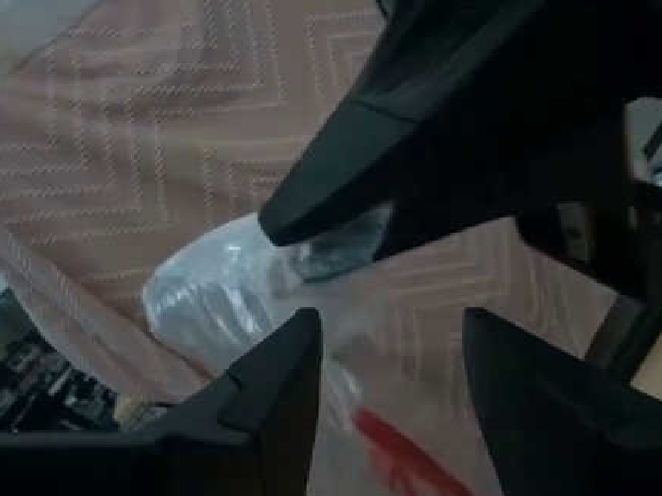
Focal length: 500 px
Checking: how far is the surface at x=619, y=165 from the surface at x=321, y=274? Measure in inches. Digits only.
Answer:
3.2
what depth is the surface at x=619, y=165 at
Measure in inches. Digits only.
Answer:
4.9
I need the actual distance from the surface at x=220, y=137 to the surface at x=257, y=406, not the on-screen one. Measure in inches. Digits only.
Answer:
36.6
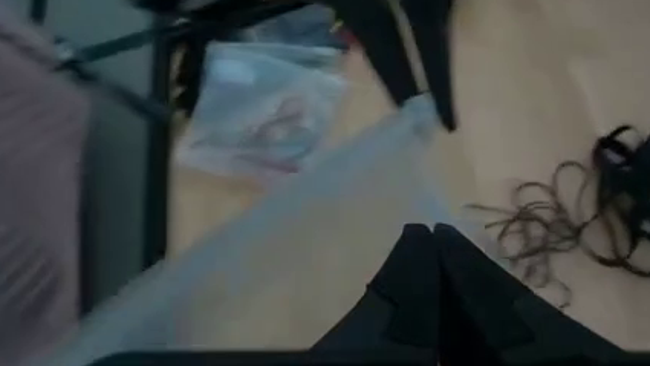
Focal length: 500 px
Checking: how far is the surface at x=182, y=173 from the surface at x=392, y=39? Measure in inches. Digits only.
Answer:
18.6
what depth is the surface at x=503, y=37 at
Measure in inches. Digits only.
Answer:
21.4
I need the actual distance from the surface at x=199, y=218 to the surface at x=554, y=40, not the on-screen one. Measure in inches. Digits only.
Answer:
17.5
